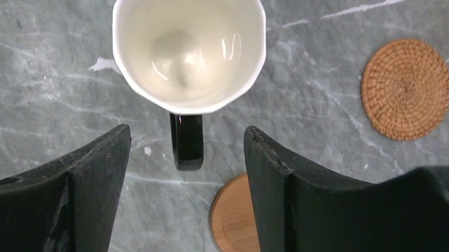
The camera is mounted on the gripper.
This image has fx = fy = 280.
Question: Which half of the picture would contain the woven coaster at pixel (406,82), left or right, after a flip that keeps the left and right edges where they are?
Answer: right

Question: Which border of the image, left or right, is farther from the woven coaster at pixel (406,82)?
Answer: left

